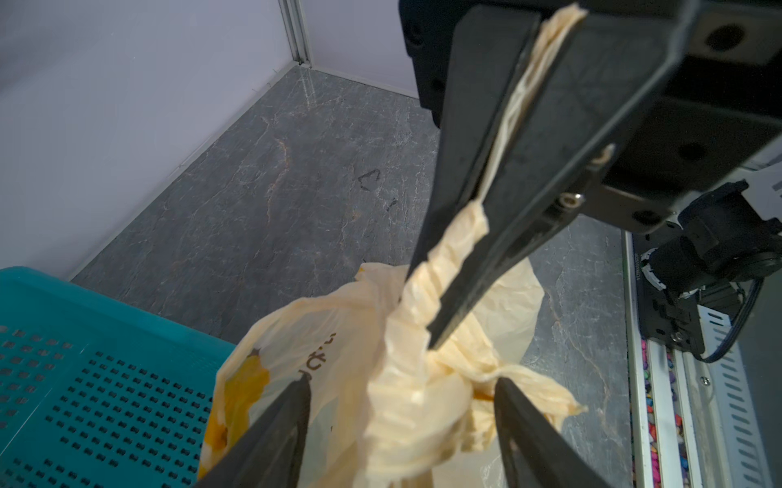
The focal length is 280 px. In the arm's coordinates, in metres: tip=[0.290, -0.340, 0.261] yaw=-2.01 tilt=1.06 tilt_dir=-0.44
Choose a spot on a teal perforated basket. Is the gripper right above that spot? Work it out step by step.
Teal perforated basket: pixel (107, 373)
Spot straight below the gripper: (392, 425)
Error right in the picture: about -0.321 m
Error up in the picture: about 0.049 m
Picture right, in the arm's axes = (cos(yaw), sin(yaw)) = (cos(-2.01), sin(-2.01)) = (-0.425, -0.905)
Picture up, in the arm's axes = (-sin(yaw), cos(yaw)) = (0.905, -0.425)
Move = error right * picture right + error up * picture up = -0.321 * (-0.425, -0.905) + 0.049 * (0.905, -0.425) = (0.181, 0.270) m
Target = tip + move = (0.290, -0.340) + (0.181, 0.270) = (0.471, -0.070) m
Length of the move = sqrt(0.181^2 + 0.270^2) = 0.325 m
Lined up (within 0.02 m)? 0.325 >= 0.02, so no
